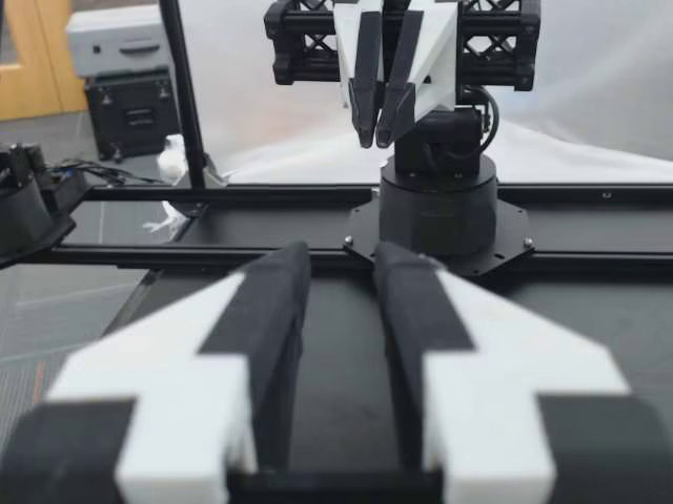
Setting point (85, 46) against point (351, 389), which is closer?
point (351, 389)

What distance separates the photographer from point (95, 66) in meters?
2.826

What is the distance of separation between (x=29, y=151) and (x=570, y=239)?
615 millimetres

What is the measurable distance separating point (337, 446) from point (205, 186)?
503mm

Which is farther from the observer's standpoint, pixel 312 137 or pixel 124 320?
pixel 312 137

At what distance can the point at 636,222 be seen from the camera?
0.787 m

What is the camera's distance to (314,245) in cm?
78.3

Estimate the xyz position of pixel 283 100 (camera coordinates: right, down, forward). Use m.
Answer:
(-0.067, -0.217, 0.898)

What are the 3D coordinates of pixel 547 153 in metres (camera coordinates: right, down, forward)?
(0.295, -0.150, 0.923)

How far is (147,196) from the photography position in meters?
0.915

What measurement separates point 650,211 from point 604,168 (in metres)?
0.095

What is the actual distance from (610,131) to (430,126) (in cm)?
37.8

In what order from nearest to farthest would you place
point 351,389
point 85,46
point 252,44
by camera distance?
1. point 351,389
2. point 252,44
3. point 85,46

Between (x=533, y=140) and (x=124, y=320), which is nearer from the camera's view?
(x=124, y=320)

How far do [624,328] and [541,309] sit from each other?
0.248 ft

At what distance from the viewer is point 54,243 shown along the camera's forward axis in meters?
0.764

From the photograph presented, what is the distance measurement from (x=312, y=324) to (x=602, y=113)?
515mm

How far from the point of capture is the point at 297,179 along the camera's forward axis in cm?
90.7

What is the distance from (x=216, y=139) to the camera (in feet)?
2.973

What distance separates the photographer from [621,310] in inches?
25.11

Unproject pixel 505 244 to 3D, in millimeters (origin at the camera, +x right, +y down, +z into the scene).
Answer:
(180, -19, 704)

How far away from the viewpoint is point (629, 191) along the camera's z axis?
2.706 feet

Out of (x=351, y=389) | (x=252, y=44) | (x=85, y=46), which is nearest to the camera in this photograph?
(x=351, y=389)
